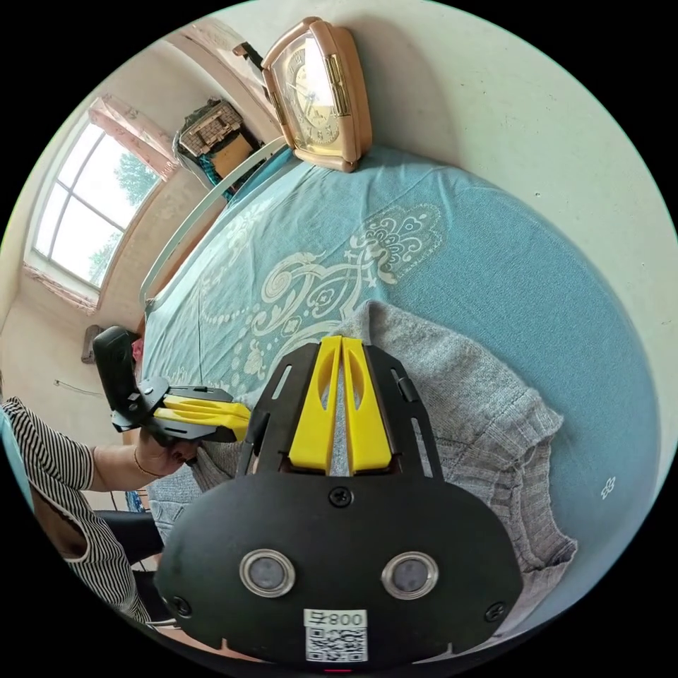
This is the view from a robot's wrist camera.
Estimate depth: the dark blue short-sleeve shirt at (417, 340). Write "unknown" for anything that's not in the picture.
unknown

